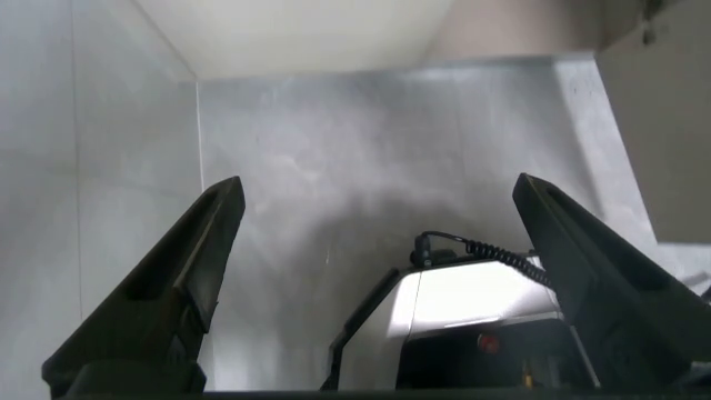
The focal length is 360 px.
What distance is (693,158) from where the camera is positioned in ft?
1.921

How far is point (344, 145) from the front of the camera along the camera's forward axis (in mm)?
762

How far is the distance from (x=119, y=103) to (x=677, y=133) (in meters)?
0.856

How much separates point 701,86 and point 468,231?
445mm

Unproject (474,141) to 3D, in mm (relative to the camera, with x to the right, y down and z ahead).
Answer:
(266, -140, 803)

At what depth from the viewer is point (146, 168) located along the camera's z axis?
0.504m

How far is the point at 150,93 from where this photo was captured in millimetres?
531

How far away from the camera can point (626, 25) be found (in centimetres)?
64.4

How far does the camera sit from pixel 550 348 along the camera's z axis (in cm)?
52.3

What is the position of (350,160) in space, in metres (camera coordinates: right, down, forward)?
(-0.010, -0.093, 0.763)

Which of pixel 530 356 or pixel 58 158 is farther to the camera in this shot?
pixel 530 356

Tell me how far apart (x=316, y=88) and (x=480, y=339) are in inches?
22.05

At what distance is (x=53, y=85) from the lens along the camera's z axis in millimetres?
345

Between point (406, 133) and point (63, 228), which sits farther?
point (406, 133)

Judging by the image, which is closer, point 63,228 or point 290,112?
point 63,228

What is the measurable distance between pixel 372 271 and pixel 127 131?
0.509 m

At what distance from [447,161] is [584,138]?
1.127ft

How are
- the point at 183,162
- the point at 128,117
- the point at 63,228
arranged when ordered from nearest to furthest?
1. the point at 63,228
2. the point at 128,117
3. the point at 183,162

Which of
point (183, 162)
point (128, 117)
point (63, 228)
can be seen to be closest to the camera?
point (63, 228)

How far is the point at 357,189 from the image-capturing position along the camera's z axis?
2.509 feet

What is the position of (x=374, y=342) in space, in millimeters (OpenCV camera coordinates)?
(28, 193, 505)

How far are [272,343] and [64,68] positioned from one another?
587 mm

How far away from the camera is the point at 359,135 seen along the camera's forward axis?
76.7cm
